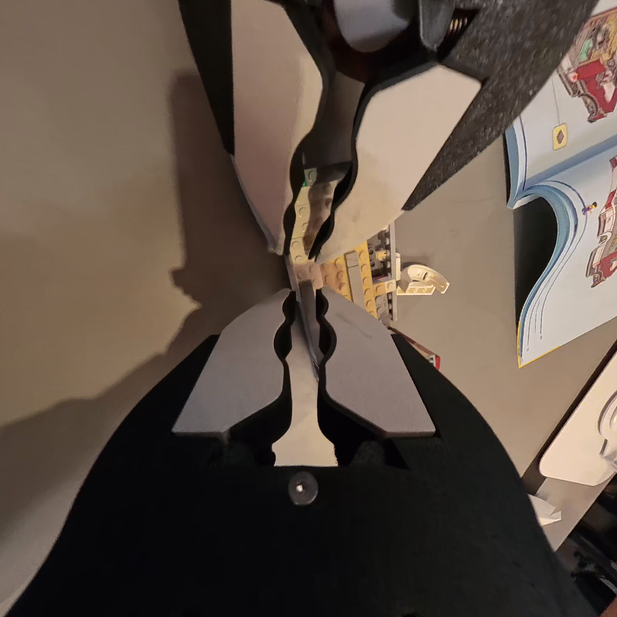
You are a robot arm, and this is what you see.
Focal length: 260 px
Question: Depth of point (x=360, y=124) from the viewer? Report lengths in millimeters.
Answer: ~79 millimeters

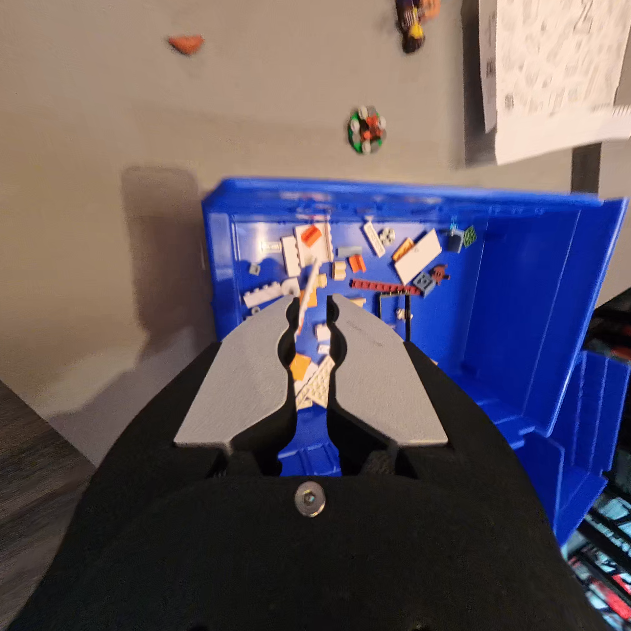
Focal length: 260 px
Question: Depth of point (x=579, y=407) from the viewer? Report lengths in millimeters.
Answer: ~483 millimeters

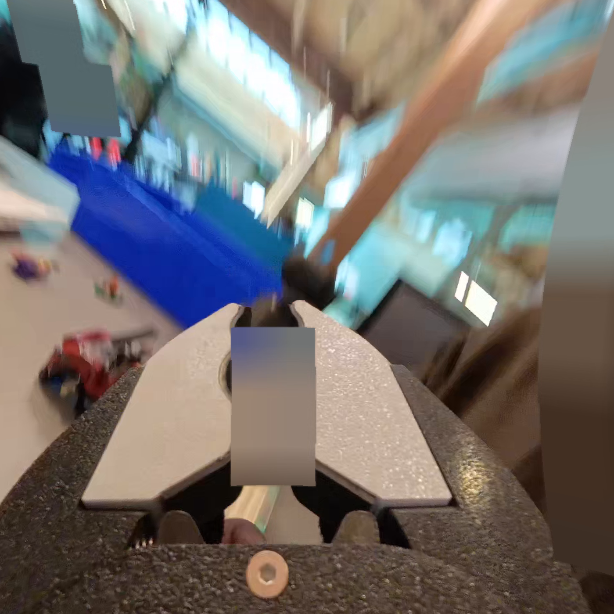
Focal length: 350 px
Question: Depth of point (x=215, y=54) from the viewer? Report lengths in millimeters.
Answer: ~4270 millimeters

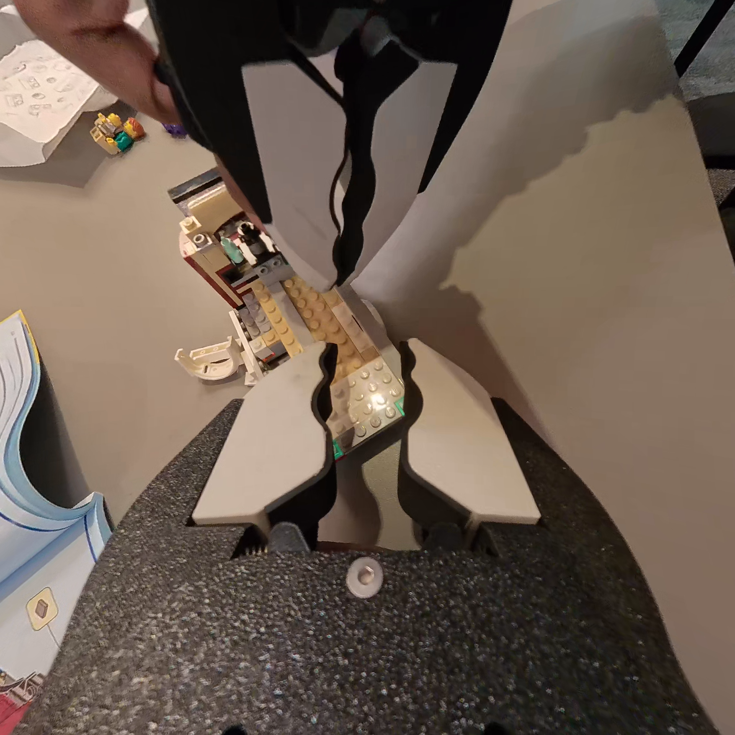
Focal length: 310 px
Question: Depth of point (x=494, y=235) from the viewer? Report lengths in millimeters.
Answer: ~200 millimeters

